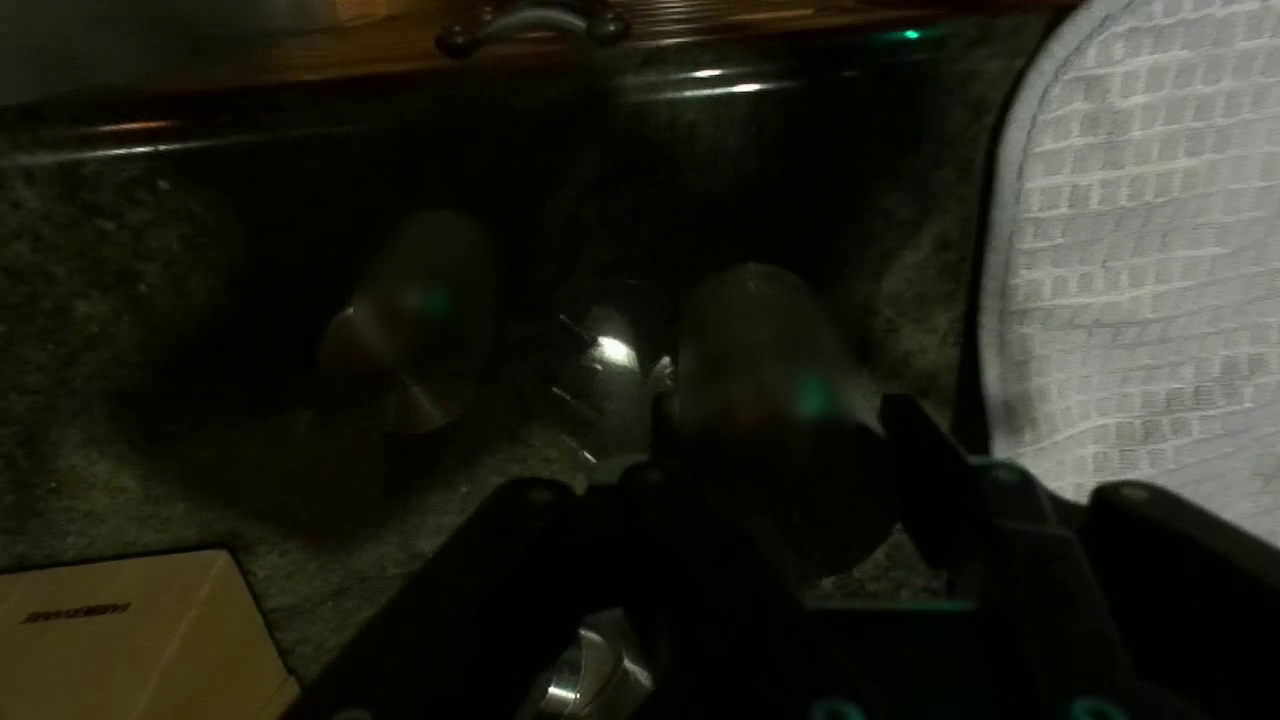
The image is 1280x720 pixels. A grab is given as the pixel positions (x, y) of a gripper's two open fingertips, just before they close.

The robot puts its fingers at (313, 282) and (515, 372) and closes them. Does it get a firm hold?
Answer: Yes

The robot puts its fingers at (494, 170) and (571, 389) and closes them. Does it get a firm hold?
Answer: No

